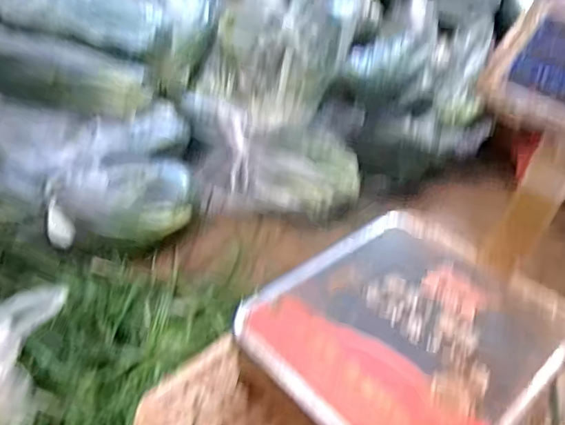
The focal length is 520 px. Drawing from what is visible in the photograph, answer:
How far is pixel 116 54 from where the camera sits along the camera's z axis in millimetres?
1106

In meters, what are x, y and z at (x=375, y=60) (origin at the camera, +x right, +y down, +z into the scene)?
(0.208, -0.341, 1.169)

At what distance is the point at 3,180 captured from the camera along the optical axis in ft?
3.057

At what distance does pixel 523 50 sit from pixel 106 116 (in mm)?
767

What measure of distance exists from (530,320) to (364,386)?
244 mm

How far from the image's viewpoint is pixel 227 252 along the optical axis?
3.445ft

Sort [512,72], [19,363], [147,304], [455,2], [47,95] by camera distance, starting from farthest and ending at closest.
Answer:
1. [455,2]
2. [47,95]
3. [147,304]
4. [19,363]
5. [512,72]

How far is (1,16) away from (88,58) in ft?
0.614

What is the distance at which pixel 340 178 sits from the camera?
1133mm

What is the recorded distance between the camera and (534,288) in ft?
2.557

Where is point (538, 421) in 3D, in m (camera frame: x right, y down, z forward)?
(0.313, 0.256, 0.637)

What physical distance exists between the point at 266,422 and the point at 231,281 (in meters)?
0.402

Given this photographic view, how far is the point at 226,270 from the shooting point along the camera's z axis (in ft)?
3.309

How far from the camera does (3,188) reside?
3.048 ft

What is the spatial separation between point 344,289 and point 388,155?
1.874 feet

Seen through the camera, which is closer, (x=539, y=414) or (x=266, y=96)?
(x=539, y=414)

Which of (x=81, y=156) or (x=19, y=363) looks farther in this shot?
(x=81, y=156)

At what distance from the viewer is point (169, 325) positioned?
0.872m

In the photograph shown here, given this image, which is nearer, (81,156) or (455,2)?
(81,156)

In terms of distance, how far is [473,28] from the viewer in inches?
53.59

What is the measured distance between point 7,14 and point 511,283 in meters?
1.081

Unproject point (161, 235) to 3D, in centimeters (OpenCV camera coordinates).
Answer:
(-23.7, 4.5, 102.1)

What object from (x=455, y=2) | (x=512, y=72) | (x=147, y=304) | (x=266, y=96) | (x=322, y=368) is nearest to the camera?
(x=322, y=368)
